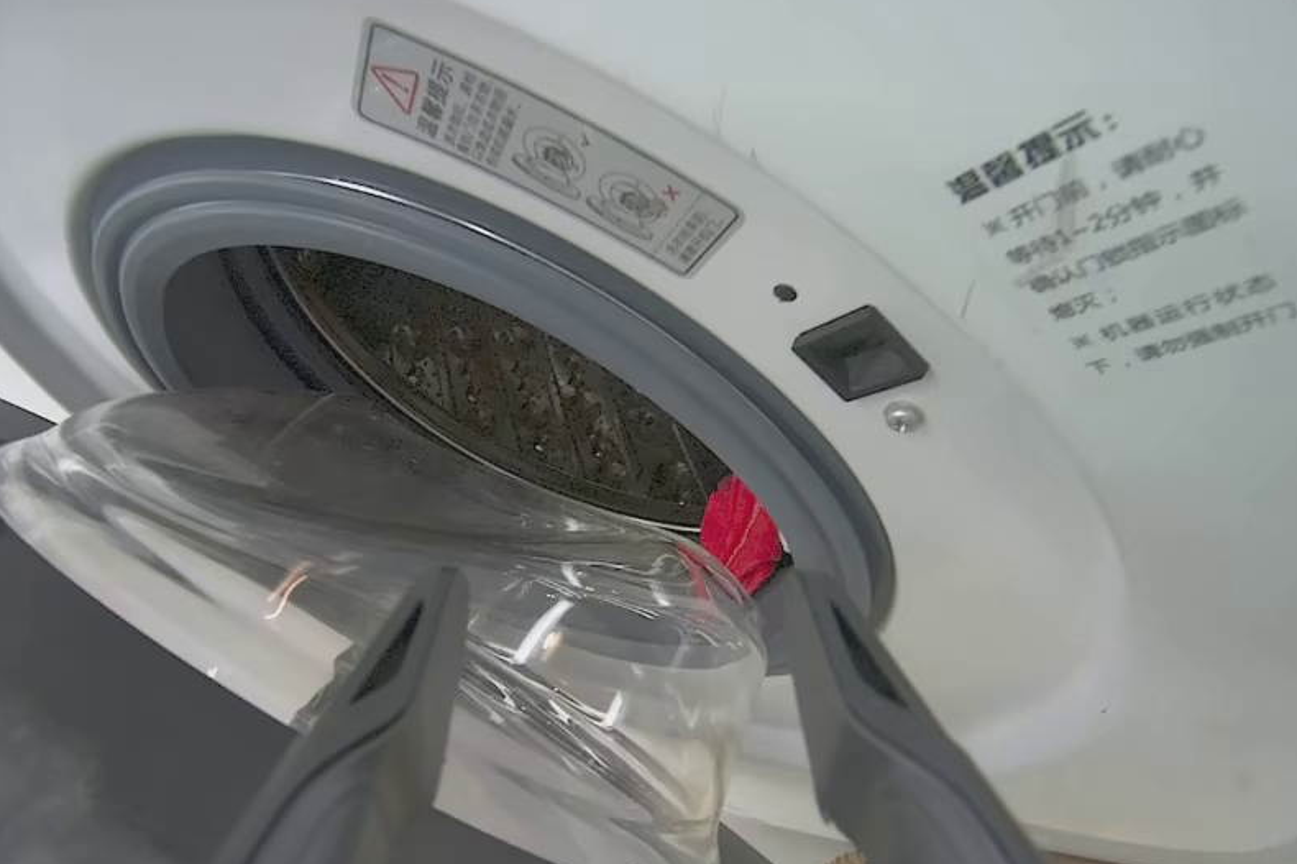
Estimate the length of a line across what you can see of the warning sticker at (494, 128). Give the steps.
True size ≈ 8.2 cm
Endpoints: (362, 63), (722, 240)
Size in the image = sqrt((722 - 362)^2 + (240 - 63)^2) = 401 px
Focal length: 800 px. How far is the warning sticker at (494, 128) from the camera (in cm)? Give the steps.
Distance from the camera = focal length * true size / size in the image = 800 * 8.2 / 401 = 16.4 cm
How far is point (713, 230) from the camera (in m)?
0.165
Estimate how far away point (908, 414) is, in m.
0.188
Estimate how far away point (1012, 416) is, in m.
0.172
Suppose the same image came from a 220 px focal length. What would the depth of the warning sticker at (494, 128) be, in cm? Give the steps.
Distance from the camera = focal length * true size / size in the image = 220 * 8.2 / 401 = 4.5 cm
